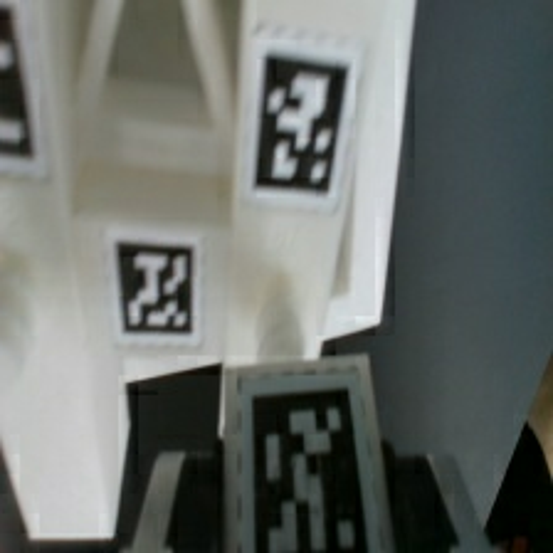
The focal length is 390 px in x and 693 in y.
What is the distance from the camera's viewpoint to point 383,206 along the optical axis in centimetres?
19.9

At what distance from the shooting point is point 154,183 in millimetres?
104

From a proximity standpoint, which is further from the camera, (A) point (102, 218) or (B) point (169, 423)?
(B) point (169, 423)

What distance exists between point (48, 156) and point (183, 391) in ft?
0.675

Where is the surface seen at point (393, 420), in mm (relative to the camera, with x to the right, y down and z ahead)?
(95, 70, 326)

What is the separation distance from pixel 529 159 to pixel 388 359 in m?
0.117

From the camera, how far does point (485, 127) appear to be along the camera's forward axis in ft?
0.714

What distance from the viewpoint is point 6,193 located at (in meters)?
0.094

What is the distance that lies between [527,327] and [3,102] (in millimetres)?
322

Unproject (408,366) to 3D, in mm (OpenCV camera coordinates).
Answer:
(98, 41, 299)

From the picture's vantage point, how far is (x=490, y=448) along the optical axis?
0.356 m

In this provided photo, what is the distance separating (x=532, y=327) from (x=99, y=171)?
303 mm

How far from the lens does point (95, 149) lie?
101 millimetres

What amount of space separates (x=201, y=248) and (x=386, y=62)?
0.334 feet

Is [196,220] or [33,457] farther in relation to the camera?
[33,457]

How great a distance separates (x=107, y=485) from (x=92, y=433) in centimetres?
2.2

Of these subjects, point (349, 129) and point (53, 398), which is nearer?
point (349, 129)

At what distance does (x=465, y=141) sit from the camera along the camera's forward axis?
0.220 meters

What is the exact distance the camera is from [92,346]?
0.117 metres

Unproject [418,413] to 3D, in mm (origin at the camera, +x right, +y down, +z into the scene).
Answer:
(115, 66, 325)

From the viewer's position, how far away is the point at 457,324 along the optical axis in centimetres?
28.4

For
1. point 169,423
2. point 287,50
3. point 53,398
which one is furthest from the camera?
point 169,423

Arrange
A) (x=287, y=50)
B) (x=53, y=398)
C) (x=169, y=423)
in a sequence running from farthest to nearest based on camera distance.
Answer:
(x=169, y=423), (x=53, y=398), (x=287, y=50)
